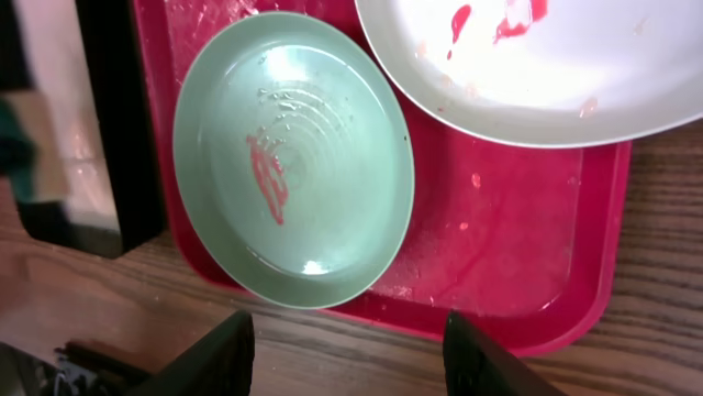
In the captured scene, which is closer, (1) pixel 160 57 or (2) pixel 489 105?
(2) pixel 489 105

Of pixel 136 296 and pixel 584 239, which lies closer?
pixel 584 239

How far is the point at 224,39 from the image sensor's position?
0.222 m

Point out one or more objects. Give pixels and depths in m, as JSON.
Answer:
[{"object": "white plate", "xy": [527, 66], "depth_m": 0.162}]

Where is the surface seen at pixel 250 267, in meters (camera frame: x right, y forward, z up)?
(-0.073, 0.267, -0.053)

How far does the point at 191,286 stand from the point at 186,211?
0.077 metres

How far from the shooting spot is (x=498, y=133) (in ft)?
0.530

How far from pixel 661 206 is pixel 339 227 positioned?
16.3cm

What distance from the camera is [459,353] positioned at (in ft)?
0.266

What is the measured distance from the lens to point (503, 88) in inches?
6.62

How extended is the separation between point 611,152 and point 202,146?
25.2 cm

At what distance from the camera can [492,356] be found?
2.65 inches

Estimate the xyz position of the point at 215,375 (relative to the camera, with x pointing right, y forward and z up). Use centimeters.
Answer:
(-2.6, 6.9, -3.5)

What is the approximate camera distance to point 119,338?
413mm

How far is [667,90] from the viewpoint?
139 mm

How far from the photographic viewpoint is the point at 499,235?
0.617 ft

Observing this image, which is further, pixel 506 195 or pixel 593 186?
pixel 506 195

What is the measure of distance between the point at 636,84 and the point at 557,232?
0.237ft
